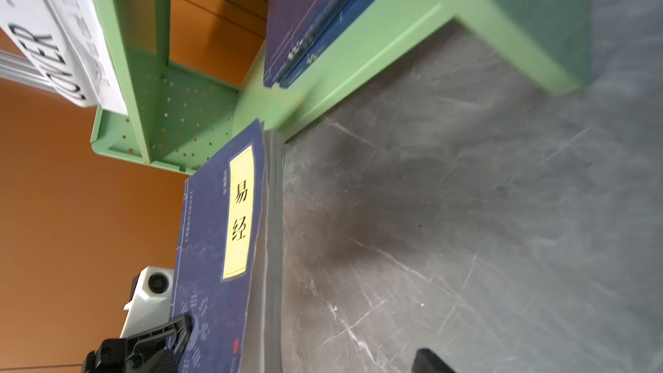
From the camera's perspective, if the gripper moves sideways to knock the navy book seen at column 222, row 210 aside, is the gripper side closest to the navy book its right or left?
=> left
Would a small leftward shift of the gripper, as seen by the wrist camera, take it toward or away from the navy book?
=> toward
